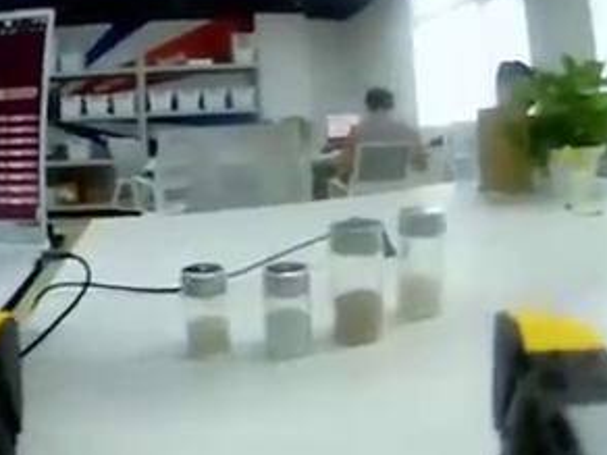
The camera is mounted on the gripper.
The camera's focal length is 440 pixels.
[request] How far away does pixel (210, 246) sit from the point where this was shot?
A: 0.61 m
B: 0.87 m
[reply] B: 0.87 m
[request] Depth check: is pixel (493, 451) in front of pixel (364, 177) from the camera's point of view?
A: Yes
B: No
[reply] A: Yes
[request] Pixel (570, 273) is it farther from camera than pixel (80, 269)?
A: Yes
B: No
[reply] B: No
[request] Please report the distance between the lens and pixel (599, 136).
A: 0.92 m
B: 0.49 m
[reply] A: 0.92 m
